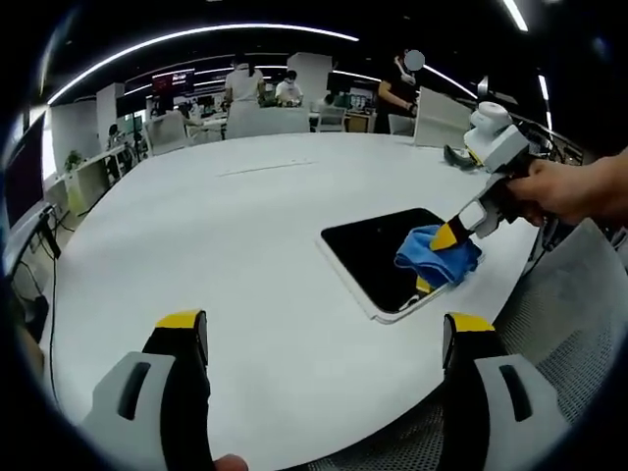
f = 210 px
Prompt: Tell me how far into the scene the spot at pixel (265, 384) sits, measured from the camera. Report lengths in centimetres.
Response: ~14 cm

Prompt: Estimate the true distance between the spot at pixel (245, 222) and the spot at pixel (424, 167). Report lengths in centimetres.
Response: ~67 cm

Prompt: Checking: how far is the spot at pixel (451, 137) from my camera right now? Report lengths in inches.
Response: ~46 in

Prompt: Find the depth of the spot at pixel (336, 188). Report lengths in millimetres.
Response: ~455 mm

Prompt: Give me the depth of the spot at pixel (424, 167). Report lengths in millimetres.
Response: ~690 mm

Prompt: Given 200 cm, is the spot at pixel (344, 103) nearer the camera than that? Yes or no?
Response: no

